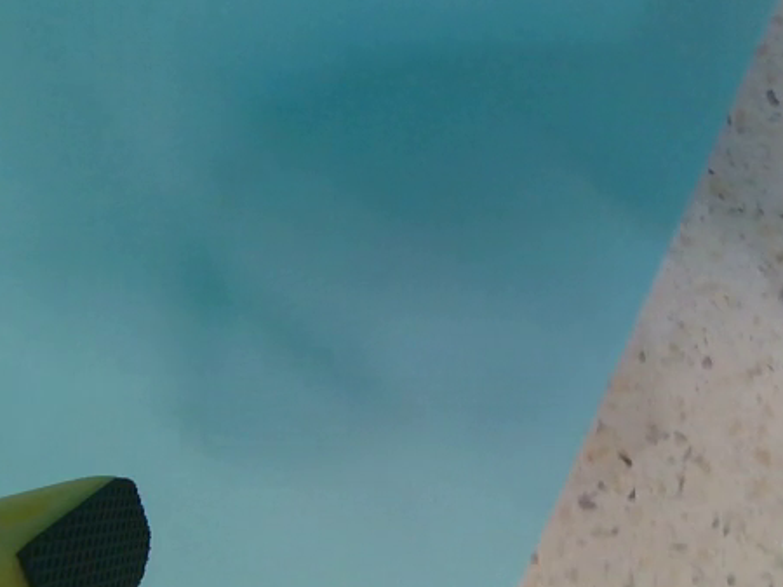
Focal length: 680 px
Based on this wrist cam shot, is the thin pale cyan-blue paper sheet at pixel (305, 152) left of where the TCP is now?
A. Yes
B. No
A. Yes
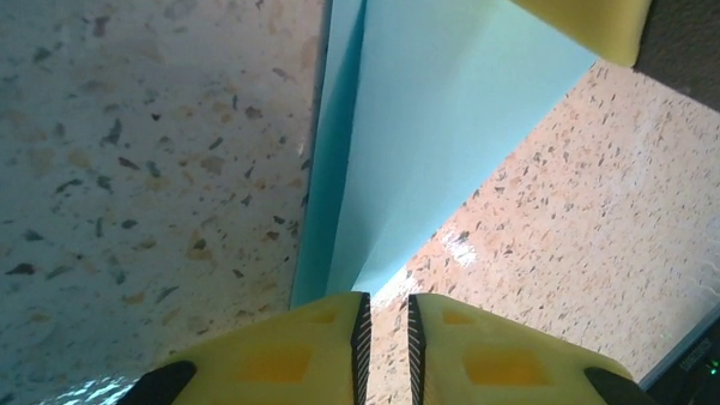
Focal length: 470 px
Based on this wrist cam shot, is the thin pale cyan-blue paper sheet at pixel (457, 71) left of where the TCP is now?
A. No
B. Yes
A. No
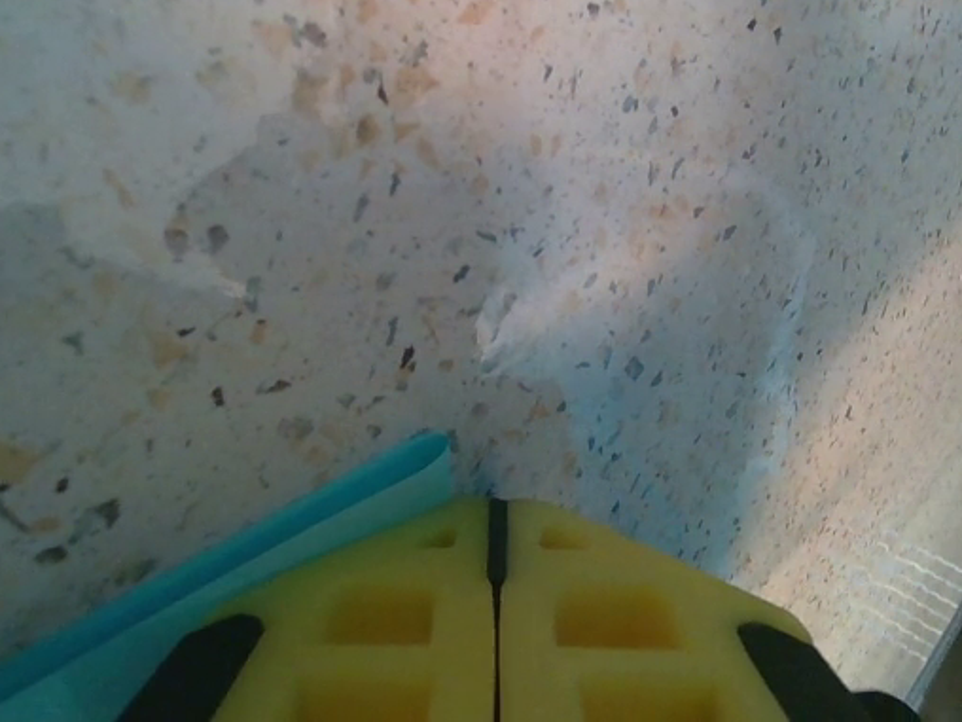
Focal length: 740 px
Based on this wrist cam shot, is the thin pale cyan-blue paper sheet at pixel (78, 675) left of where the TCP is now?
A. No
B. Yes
B. Yes
